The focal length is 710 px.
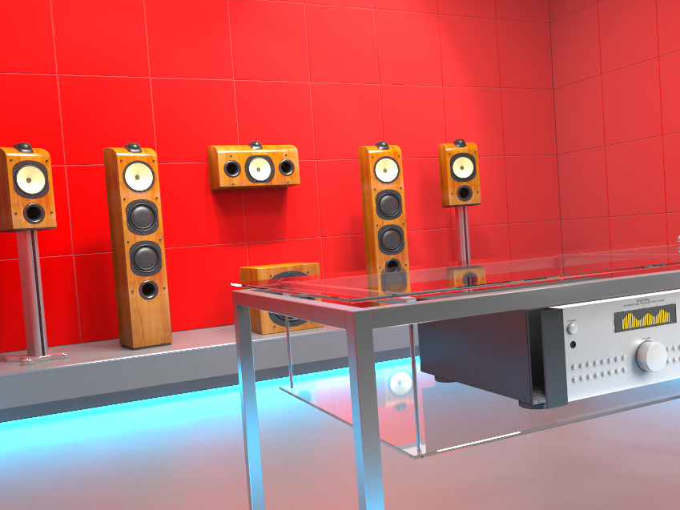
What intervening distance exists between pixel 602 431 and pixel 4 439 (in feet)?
7.90

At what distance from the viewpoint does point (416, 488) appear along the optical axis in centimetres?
208

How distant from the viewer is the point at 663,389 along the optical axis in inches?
44.7

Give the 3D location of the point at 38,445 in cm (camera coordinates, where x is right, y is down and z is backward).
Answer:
(-121, 77, -289)

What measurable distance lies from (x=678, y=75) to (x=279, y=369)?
9.95ft

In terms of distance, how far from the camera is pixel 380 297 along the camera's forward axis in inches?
34.2

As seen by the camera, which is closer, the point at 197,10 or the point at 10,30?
the point at 10,30

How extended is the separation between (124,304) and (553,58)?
144 inches

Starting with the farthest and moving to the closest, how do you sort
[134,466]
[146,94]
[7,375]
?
[146,94], [7,375], [134,466]

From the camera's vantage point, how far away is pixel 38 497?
2.27 meters

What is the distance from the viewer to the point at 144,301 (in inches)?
144

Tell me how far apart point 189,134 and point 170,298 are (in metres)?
0.99

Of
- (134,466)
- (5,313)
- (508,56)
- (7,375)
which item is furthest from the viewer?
(508,56)

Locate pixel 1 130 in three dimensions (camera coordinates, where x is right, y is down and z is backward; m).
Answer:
(-1.82, -0.67, -3.89)

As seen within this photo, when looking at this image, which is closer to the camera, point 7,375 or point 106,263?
point 7,375

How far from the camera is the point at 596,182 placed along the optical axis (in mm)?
5063

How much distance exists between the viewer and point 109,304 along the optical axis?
13.5 feet

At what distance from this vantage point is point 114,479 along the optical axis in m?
2.39

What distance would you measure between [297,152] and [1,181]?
1636 millimetres

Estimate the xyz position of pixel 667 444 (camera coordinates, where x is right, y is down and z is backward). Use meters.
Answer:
(1.08, 0.62, -2.29)

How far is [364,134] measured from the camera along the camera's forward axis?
15.6ft

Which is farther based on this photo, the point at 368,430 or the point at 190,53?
the point at 190,53

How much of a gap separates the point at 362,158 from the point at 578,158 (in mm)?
1846
